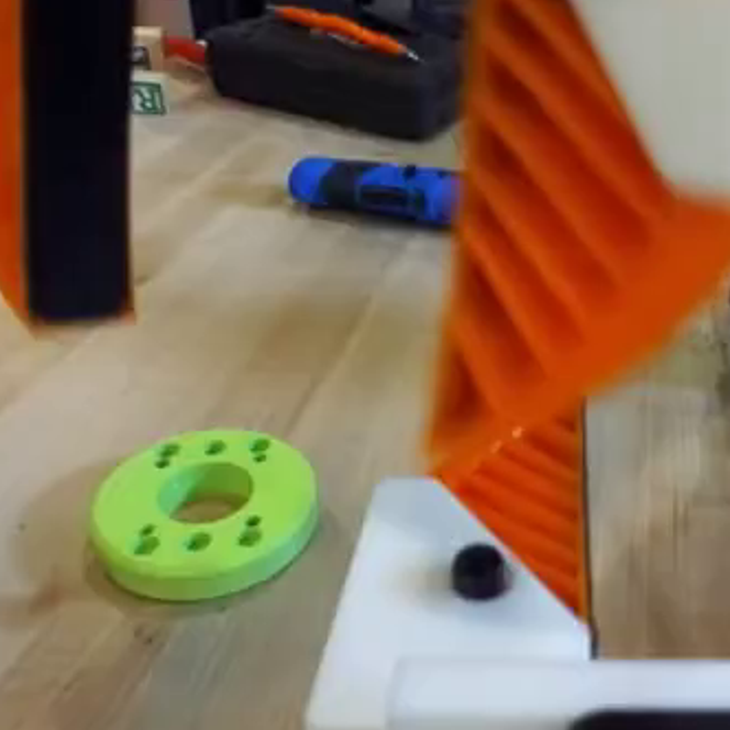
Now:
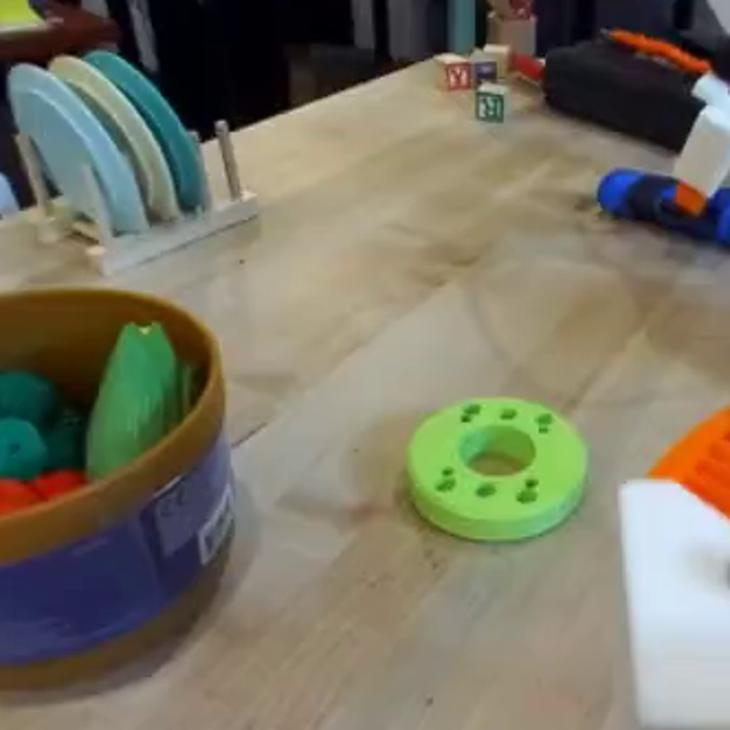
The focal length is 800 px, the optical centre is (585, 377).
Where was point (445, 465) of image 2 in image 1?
[142, 522]
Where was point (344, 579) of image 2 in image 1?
[26, 689]
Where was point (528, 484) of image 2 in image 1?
[250, 523]
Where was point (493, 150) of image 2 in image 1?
[157, 147]
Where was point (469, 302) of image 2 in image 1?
[149, 326]
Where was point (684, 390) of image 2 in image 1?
[415, 384]
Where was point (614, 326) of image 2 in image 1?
[329, 328]
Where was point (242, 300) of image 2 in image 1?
out of view
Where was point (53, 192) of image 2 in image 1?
out of view
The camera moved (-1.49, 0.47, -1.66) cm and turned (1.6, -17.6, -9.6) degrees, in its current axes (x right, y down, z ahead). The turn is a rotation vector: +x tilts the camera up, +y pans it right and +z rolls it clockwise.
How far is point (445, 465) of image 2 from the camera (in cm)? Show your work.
In image 1: (142, 522)
Lens distortion: small
With the camera's turn undone = (142, 522) rotated by (-1.6, 17.6, 9.6) degrees = (405, 479)
Parallax in x = 405 - 445 = -40 px
Pixels from centre = 405 - 585 = -180 px
Depth = (focal length × move right - pixels from centre × move ahead) / parallax = (800 × (-1.49) - (-180) × (-1.66)) / (-40) = (-1192 - 298.8) / (-40) = -1490.8 / (-40) = 37.3 cm
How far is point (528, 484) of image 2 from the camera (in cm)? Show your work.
In image 1: (250, 523)
Lens distortion: small
With the camera's turn undone = (250, 523) rotated by (-1.6, 17.6, 9.6) degrees = (492, 500)
Parallax in x = 492 - 528 = -36 px
Pixels from centre = 492 - 585 = -93 px
Depth = (focal length × move right - pixels from centre × move ahead) / parallax = (800 × (-1.49) - (-93) × (-1.66)) / (-36) = (-1192 - 154.38) / (-36) = -1346.38 / (-36) = 37.4 cm
